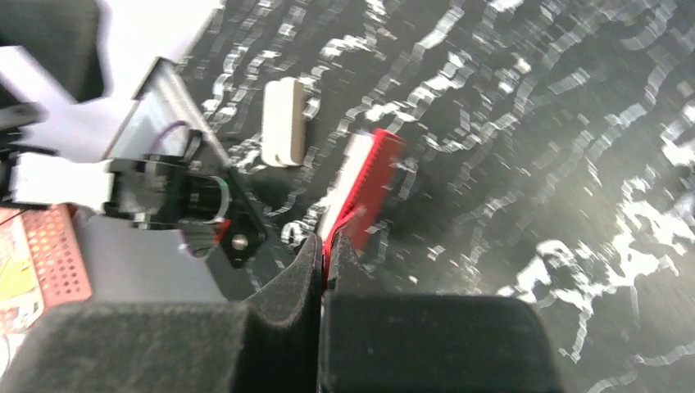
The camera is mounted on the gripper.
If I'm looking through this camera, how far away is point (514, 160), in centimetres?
31.1
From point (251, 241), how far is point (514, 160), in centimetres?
32.1
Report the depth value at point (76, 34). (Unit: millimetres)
192
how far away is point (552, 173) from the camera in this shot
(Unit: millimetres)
295
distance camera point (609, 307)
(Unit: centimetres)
26.6
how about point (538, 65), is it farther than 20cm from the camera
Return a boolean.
true
